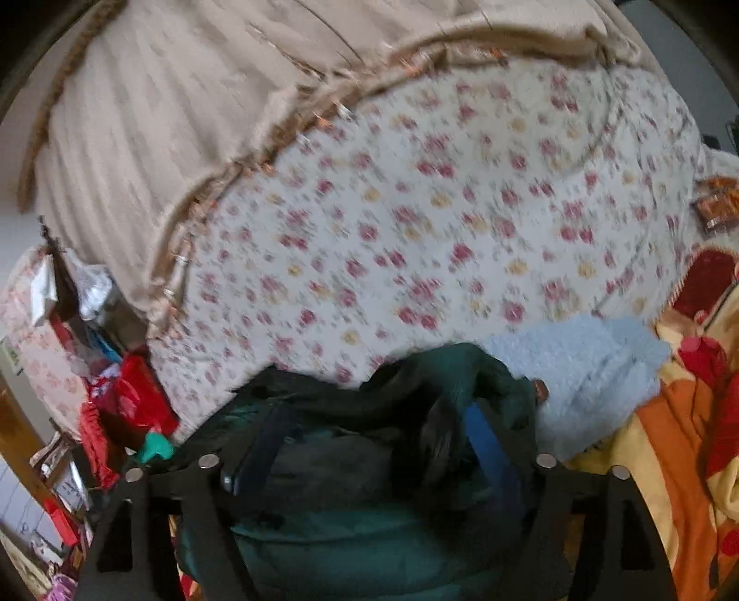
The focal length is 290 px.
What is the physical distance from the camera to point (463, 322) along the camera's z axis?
364 millimetres

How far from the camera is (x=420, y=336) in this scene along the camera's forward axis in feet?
1.270

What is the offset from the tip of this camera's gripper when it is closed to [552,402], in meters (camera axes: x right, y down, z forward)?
(0.181, 0.039, 0.110)

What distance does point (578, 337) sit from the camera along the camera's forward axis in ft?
0.859

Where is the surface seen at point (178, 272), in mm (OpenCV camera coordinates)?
(-457, -131, 553)

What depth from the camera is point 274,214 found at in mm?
460

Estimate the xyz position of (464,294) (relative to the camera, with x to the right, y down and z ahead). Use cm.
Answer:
(12.4, -4.4, 36.8)

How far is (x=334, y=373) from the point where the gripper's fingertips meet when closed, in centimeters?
31.9

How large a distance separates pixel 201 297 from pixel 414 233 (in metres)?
0.484

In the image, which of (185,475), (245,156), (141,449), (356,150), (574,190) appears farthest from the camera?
(141,449)

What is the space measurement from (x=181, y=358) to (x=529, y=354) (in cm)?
79.7

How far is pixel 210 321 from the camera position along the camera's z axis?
1.883 ft

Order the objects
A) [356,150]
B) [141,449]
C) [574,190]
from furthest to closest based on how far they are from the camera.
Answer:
1. [141,449]
2. [356,150]
3. [574,190]

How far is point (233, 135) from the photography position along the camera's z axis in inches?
24.17

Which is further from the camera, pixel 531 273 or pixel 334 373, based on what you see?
pixel 334 373

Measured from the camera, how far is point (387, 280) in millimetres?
409

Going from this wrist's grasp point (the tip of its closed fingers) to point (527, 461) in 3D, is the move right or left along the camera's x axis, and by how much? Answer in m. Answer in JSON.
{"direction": "right", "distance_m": 0.048}

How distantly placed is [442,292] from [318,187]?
0.263 meters

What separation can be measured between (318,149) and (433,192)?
0.703ft

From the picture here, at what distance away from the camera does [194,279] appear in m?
0.559

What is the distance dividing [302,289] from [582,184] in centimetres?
48.9

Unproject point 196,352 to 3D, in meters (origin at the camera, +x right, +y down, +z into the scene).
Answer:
(-0.448, 0.064, 0.625)

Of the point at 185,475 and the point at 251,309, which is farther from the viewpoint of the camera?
the point at 251,309

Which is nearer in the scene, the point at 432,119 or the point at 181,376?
the point at 432,119

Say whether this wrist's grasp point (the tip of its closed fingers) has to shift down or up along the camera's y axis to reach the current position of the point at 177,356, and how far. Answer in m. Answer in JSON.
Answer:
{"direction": "down", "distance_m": 0.044}

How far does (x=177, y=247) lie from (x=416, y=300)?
56.9cm

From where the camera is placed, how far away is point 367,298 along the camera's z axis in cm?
42.3
